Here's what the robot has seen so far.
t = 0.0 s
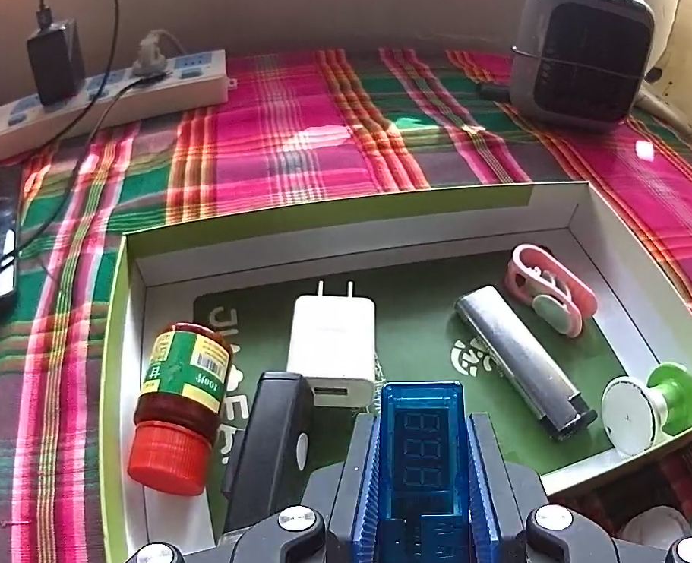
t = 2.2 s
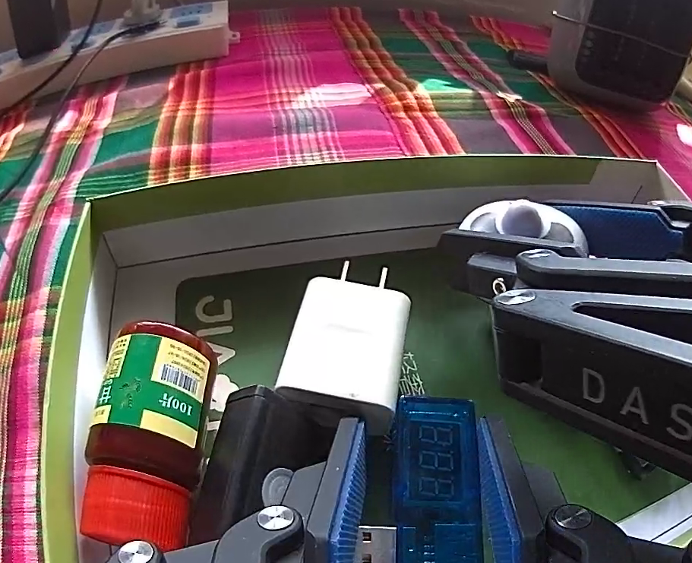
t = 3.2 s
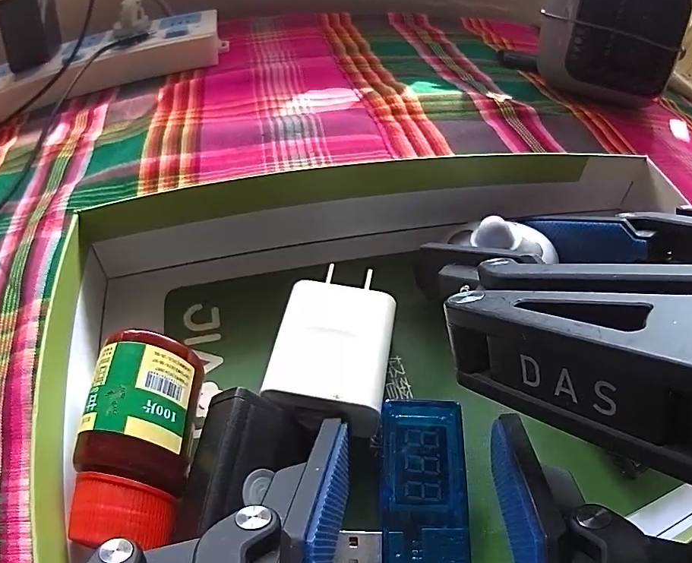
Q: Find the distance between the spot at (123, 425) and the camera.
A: about 0.096 m
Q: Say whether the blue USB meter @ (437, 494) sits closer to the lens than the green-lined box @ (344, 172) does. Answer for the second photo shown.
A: yes
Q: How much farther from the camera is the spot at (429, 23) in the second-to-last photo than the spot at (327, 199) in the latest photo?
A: 0.219 m
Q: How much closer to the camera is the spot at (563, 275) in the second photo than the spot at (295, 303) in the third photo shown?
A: 0.054 m
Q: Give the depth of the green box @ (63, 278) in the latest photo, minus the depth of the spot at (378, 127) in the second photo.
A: -0.116 m
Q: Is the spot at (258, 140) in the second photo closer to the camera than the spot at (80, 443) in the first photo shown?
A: no
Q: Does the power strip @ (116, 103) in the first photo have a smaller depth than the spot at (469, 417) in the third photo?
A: no
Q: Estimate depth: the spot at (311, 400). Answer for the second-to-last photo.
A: about 0.118 m
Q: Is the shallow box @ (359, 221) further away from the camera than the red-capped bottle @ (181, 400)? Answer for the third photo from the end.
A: yes
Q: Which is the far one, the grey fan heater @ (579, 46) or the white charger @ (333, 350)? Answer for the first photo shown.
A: the grey fan heater
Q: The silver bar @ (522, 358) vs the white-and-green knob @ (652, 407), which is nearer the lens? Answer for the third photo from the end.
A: the white-and-green knob
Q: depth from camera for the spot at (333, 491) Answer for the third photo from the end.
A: about 0.086 m
